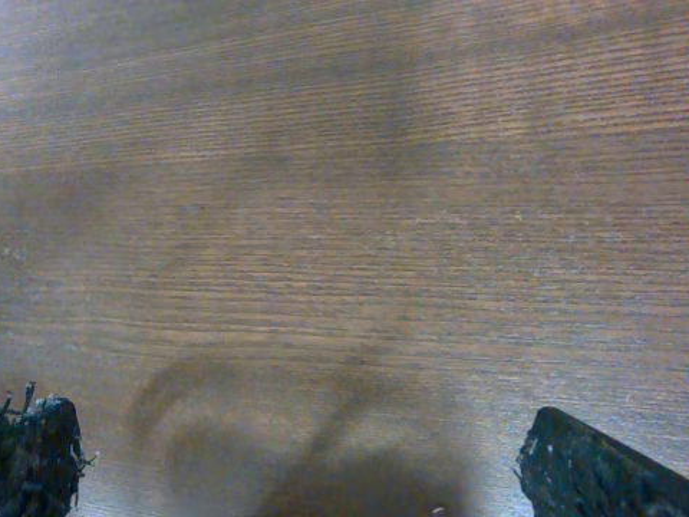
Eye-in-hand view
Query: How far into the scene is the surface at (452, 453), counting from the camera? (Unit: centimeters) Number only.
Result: 20.9
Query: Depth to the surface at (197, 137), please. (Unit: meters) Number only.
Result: 0.247
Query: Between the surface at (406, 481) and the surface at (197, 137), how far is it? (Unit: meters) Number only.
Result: 0.201
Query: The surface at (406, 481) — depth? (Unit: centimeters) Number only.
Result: 21.2
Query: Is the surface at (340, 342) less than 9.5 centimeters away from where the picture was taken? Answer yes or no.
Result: no
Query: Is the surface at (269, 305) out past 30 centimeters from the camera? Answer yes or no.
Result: no
